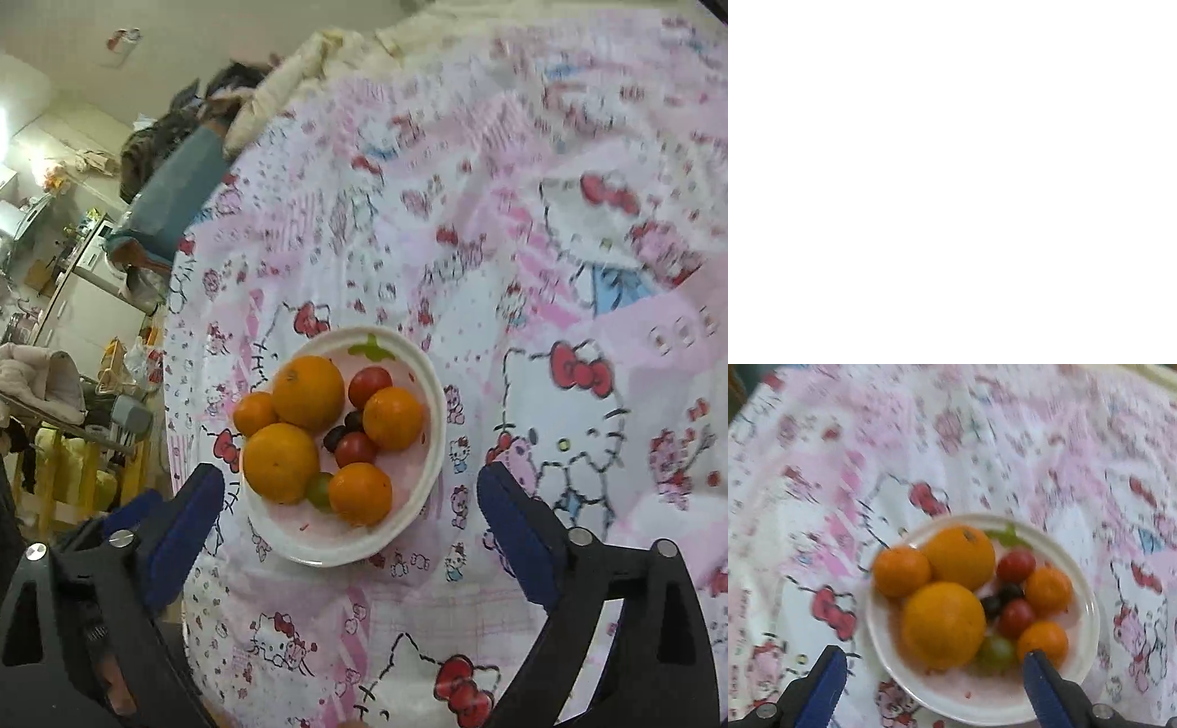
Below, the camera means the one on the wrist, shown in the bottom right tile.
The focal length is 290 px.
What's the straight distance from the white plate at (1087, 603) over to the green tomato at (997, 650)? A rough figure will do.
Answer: 101mm
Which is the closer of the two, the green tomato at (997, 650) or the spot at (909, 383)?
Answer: the green tomato at (997, 650)
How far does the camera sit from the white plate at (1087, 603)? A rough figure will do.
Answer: 248mm
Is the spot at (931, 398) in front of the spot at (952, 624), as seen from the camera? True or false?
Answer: false
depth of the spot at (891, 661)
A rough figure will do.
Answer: 198mm
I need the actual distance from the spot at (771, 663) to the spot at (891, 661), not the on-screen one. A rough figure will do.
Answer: 96mm
